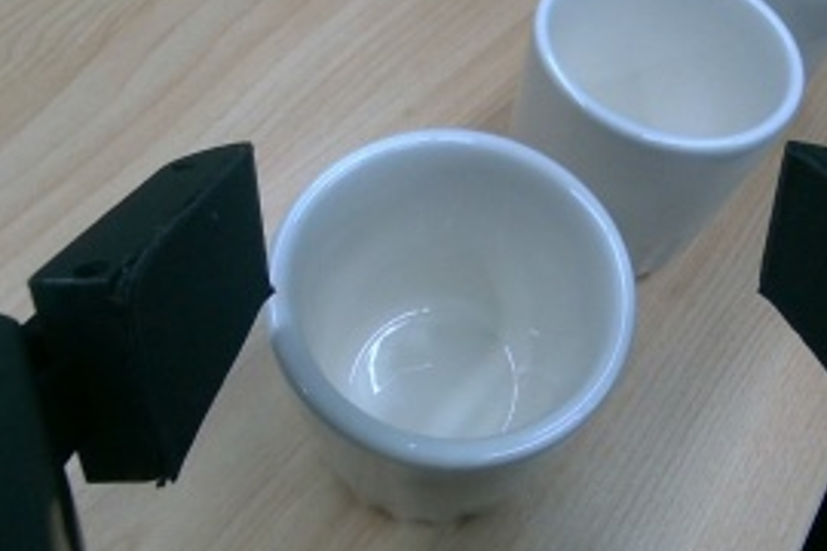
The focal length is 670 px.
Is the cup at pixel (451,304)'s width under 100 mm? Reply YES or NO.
YES.

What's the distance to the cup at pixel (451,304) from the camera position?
The camera is 175 mm from the cup at pixel (451,304).

